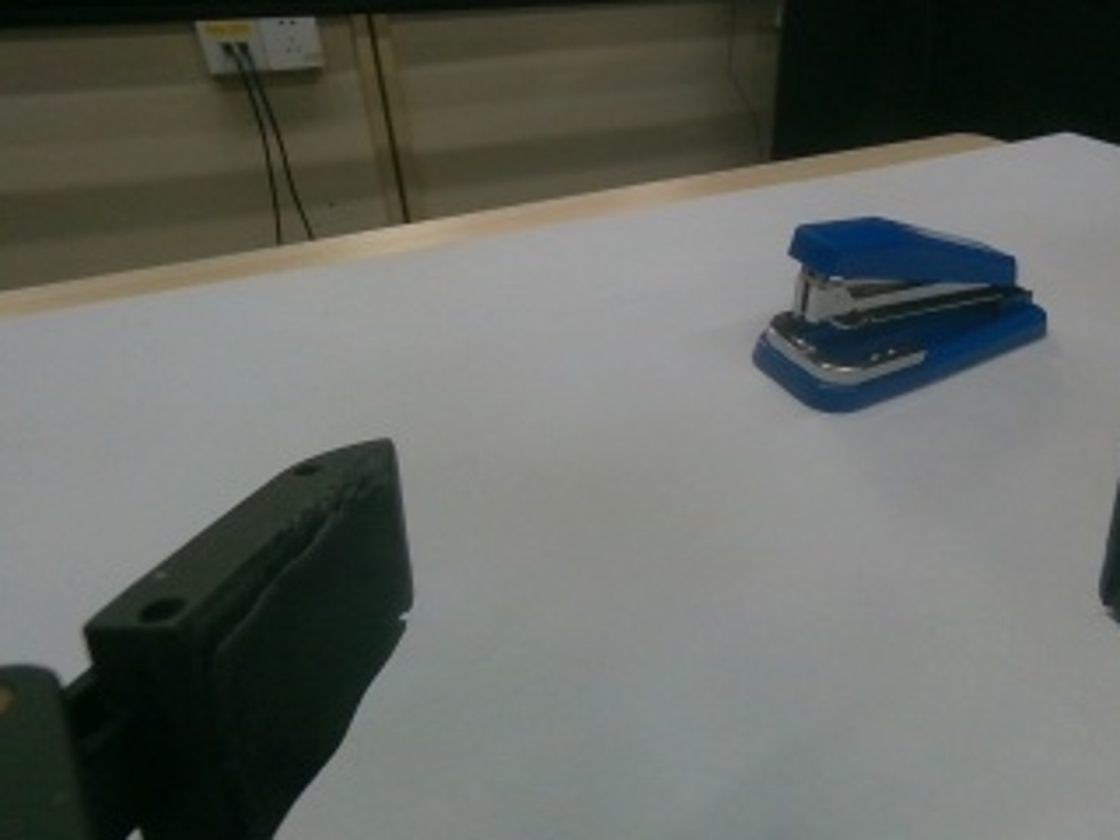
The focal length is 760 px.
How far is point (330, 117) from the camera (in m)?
1.33
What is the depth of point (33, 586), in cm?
20.7
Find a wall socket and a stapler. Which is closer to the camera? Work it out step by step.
Wall socket: at (278, 40), depth ~ 122.3 cm
Stapler: at (911, 306), depth ~ 30.6 cm
Comparison: 30.6 < 122.3
Closer: stapler
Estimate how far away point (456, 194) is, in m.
1.52
